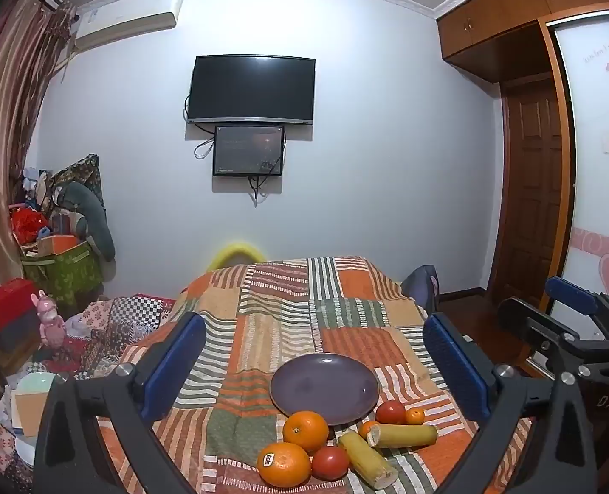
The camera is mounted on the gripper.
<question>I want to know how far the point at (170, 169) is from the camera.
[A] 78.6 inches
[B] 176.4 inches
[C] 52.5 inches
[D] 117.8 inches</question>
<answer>C</answer>
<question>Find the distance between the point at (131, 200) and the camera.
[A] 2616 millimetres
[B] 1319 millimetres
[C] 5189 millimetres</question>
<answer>B</answer>
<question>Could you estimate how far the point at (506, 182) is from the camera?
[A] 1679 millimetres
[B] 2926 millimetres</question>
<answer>A</answer>
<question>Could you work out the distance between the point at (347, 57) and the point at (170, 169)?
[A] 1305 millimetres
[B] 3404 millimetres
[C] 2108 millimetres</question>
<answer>A</answer>
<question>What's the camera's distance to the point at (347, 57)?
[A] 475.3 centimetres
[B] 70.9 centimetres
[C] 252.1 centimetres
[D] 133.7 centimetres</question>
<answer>D</answer>
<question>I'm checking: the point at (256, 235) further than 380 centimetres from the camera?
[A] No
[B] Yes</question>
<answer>A</answer>
